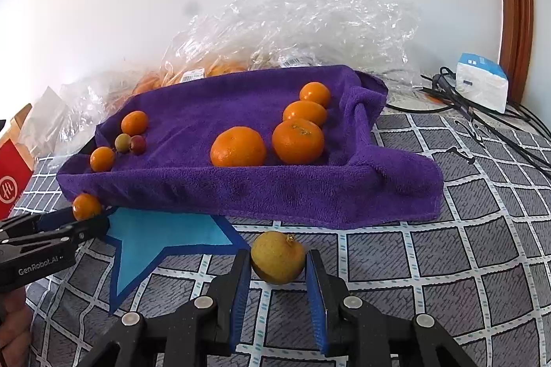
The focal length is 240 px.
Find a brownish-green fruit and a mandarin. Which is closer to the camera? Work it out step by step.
Brownish-green fruit: pixel (278, 258), depth ≈ 10.8 cm
Mandarin: pixel (298, 141), depth ≈ 17.4 cm
Depths: 10.8 < 17.4
Closer: brownish-green fruit
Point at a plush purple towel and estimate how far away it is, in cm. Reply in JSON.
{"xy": [359, 184], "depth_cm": 13.4}
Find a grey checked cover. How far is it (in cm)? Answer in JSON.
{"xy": [431, 263], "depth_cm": 11.9}
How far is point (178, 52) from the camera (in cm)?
36.5
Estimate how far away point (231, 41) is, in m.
0.36
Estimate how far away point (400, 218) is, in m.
0.14
